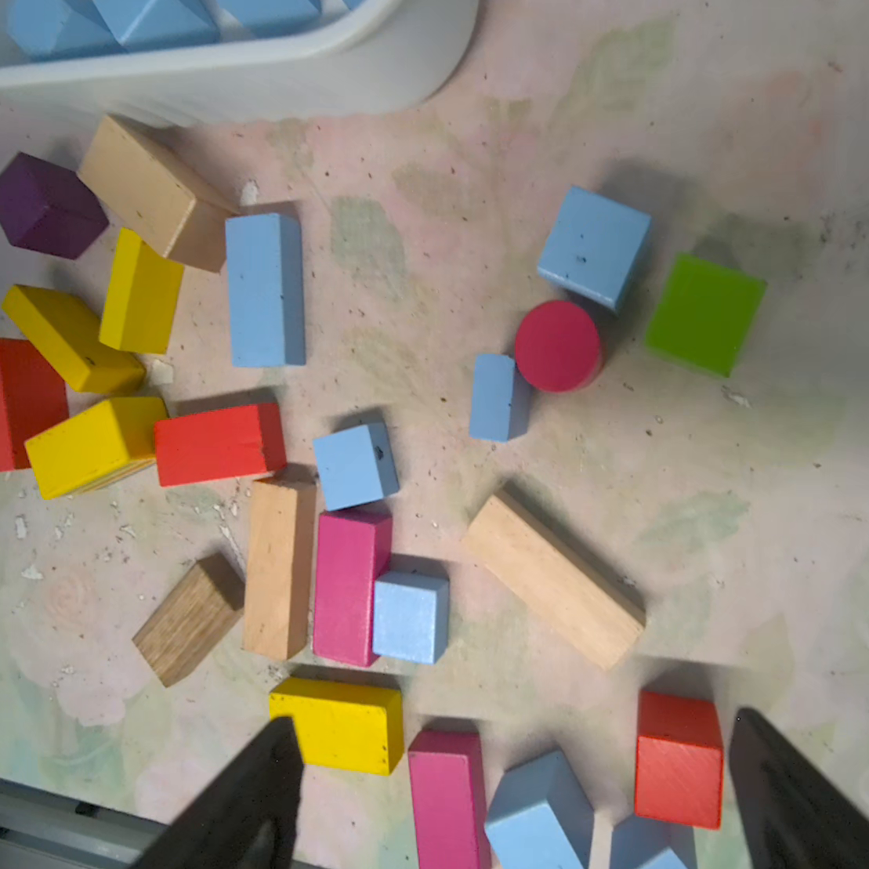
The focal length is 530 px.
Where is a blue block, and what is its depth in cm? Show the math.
Pixel: (597, 237)
Endpoints: (552, 231), (635, 265)
Size in the image = √((635 − 552)² + (265 − 231)²) = 90 px
Real size ≈ 3.0 cm
Distance = focal length × real size / size in the image = 530 × 3.0 / 90 = 17.7 cm
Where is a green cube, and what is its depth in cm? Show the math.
Pixel: (711, 299)
Endpoints: (662, 297), (747, 333)
Size in the image = √((747 − 662)² + (333 − 297)²) = 92 px
Real size ≈ 2.8 cm
Distance = focal length × real size / size in the image = 530 × 2.8 / 92 = 16.1 cm
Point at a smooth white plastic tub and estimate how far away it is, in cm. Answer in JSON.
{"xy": [382, 54], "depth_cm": 17.3}
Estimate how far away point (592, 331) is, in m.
0.180
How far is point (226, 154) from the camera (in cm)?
24.6
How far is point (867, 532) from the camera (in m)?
0.189
